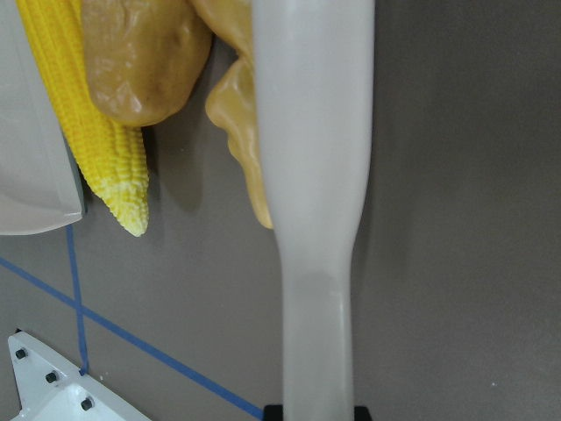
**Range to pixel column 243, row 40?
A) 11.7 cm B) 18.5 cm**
B) 18.5 cm

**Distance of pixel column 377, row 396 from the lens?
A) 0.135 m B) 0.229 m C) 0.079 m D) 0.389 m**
B) 0.229 m

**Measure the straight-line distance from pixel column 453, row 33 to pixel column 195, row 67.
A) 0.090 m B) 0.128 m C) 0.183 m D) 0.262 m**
B) 0.128 m

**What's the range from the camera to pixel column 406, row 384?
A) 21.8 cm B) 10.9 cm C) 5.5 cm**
A) 21.8 cm

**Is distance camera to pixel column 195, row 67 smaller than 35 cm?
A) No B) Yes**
B) Yes

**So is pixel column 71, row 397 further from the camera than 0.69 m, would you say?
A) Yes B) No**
B) No

